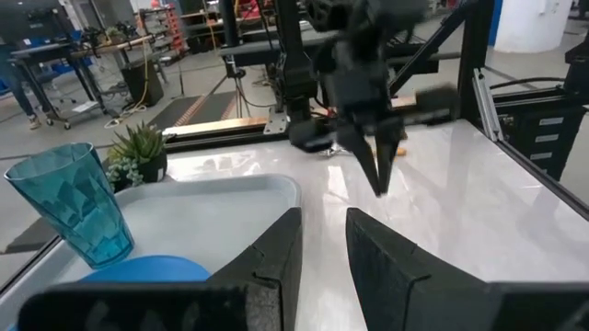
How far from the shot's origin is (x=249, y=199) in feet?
1.597

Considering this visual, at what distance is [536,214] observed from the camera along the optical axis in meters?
0.388

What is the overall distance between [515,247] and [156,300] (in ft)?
1.403

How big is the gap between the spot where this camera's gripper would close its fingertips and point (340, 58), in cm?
26.1

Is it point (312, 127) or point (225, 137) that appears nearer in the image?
point (312, 127)

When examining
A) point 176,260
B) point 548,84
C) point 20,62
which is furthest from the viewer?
point 20,62

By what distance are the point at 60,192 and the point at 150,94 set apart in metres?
3.952

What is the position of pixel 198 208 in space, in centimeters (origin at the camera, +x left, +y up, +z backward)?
(16.0, -6.4, -48.3)

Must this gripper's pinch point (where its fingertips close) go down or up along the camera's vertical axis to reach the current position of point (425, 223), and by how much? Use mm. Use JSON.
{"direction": "down", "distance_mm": 56}

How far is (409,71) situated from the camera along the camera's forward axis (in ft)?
2.110

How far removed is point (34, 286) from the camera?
381 mm

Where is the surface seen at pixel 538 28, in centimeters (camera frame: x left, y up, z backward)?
(-269.9, 157.0, -329.4)

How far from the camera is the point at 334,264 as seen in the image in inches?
14.65

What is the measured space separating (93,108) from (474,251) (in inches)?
178.19

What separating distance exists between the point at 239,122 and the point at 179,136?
148mm

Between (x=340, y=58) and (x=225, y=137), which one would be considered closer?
(x=340, y=58)

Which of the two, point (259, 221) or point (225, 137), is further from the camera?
point (225, 137)

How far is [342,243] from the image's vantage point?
398mm

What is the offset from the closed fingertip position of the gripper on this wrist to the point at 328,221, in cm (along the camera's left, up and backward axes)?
(-3.5, -5.7, -32.3)

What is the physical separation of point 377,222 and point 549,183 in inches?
19.05

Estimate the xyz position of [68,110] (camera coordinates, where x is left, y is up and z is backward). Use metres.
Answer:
(2.969, 0.751, -3.832)

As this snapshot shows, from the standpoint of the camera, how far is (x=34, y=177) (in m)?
0.312

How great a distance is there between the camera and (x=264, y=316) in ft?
0.143

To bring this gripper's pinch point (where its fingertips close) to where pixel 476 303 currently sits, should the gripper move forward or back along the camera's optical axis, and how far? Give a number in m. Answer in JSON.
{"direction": "back", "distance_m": 0.069}

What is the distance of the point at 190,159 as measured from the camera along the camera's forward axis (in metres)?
0.642

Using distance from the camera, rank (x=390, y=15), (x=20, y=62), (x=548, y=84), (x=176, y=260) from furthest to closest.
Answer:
1. (x=20, y=62)
2. (x=548, y=84)
3. (x=176, y=260)
4. (x=390, y=15)

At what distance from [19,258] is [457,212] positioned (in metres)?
2.064
